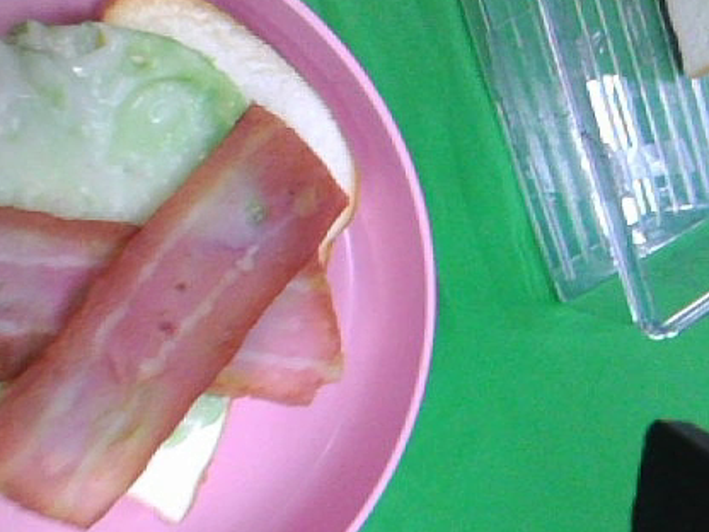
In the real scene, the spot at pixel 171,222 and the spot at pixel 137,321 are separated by 3 cm, point to point.
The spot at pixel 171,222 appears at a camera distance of 23 cm.
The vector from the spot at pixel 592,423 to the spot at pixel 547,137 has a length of 12 cm.
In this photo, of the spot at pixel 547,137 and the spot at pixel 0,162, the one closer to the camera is the spot at pixel 0,162.
